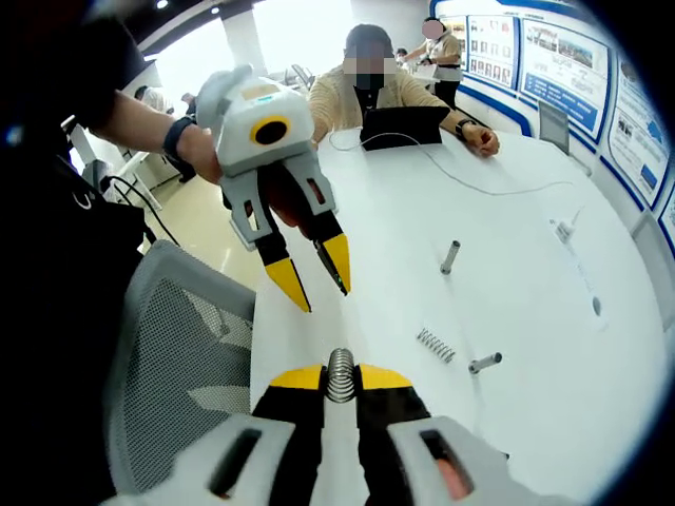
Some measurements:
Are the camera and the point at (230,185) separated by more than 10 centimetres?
yep
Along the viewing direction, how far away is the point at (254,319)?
Its depth is about 0.281 metres.
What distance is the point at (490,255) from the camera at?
That's 0.291 metres.
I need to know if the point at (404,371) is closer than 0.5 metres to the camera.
yep
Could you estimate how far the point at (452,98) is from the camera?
It's roughly 1.696 metres from the lens.
